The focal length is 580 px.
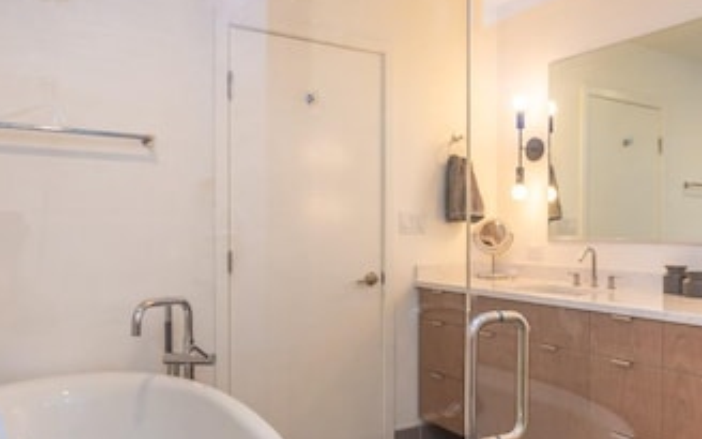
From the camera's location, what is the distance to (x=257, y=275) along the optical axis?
2716 mm

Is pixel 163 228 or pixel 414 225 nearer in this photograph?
pixel 163 228

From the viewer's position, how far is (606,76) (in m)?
2.72

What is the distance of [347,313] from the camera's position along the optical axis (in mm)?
2897

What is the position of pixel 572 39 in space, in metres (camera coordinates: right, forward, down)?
(1.13, 2.85, -0.91)

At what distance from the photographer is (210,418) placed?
1.95 m

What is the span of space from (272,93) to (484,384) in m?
1.66

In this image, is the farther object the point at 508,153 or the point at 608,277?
the point at 508,153

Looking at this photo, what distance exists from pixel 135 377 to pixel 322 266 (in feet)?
3.17

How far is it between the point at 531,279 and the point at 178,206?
5.78 ft

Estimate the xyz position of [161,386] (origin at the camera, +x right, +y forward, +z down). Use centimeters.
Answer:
(-66, 216, 60)

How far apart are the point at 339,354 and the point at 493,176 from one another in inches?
50.4

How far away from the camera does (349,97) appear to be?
2929 millimetres

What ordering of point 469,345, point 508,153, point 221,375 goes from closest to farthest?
point 469,345
point 221,375
point 508,153

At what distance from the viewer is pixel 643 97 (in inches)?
101

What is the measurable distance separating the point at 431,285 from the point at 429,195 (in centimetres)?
48

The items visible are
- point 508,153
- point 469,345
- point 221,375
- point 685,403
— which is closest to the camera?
point 685,403

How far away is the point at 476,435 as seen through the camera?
8.44 ft

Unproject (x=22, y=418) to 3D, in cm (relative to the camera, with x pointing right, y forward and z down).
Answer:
(-107, 206, 66)

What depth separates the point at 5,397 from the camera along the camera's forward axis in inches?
81.7

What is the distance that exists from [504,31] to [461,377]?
1849 mm

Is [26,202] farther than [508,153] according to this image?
No

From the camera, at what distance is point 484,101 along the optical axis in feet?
10.4
